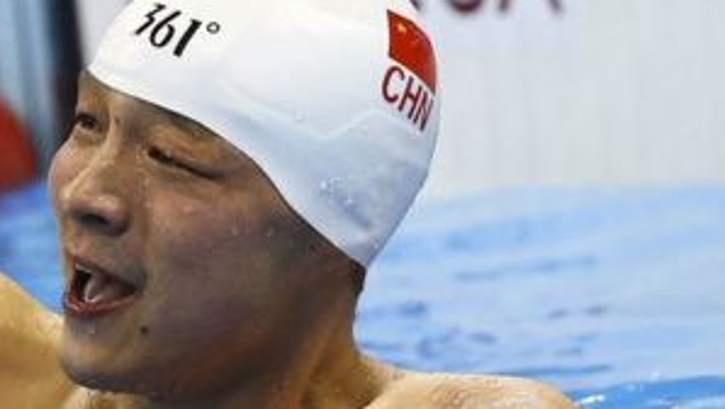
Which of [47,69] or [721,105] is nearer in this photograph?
[721,105]

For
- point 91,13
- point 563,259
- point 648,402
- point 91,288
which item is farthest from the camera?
point 91,13

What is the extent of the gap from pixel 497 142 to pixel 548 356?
536cm

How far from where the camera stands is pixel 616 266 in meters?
13.6

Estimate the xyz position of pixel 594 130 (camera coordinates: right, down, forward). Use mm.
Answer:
(600, -192, 16035)

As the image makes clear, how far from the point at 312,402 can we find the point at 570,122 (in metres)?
9.46

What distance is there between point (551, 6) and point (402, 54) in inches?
369

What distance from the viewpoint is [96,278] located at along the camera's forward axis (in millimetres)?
6335

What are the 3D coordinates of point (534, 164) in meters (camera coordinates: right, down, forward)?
(0.46, -0.11, 16.53)

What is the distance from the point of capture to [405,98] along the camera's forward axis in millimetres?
6742

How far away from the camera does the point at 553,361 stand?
11257 mm

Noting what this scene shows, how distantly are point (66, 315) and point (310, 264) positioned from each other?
1.07ft

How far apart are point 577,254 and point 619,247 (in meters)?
0.11

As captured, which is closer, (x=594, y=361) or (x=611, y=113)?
(x=594, y=361)

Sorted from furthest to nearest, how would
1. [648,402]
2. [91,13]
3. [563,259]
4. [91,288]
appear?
[91,13] → [563,259] → [648,402] → [91,288]

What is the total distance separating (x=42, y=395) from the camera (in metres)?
6.99

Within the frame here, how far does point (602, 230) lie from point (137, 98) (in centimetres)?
837

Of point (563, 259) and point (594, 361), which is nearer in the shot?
point (594, 361)

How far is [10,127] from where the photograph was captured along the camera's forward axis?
1986 cm

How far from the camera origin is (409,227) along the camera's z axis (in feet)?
52.0

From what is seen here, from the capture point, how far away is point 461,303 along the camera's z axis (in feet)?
43.1

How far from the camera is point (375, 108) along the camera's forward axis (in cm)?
670

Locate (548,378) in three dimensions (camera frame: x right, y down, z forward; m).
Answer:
(0.33, 0.31, 10.91)
